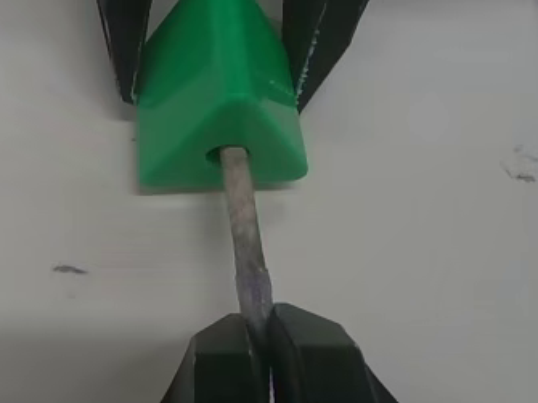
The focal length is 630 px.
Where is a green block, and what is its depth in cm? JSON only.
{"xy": [216, 89], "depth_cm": 10.5}
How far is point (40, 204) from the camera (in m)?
0.124
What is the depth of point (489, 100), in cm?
14.4
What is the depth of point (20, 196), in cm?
12.4
